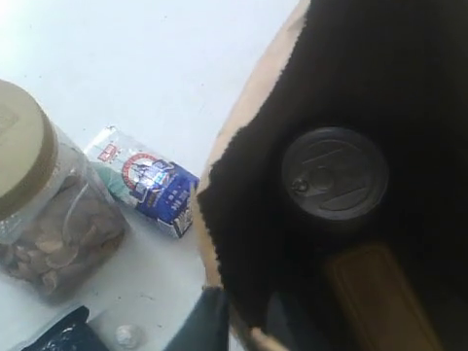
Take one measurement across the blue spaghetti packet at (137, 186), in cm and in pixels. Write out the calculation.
Real size ≈ 4.9 cm
Edges: (126, 204), (159, 155)
Size in the image = √((159 − 126)² + (204 − 155)²) = 59 px
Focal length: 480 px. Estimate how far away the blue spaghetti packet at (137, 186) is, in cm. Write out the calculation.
Distance = focal length × real size / size in the image = 480 × 4.9 / 59 = 39.9 cm
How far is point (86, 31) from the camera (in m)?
0.526
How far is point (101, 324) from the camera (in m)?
0.385
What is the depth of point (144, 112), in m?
0.477
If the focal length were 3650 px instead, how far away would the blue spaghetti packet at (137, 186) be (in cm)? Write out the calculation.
Distance = focal length × real size / size in the image = 3650 × 4.9 / 59 = 303.1 cm
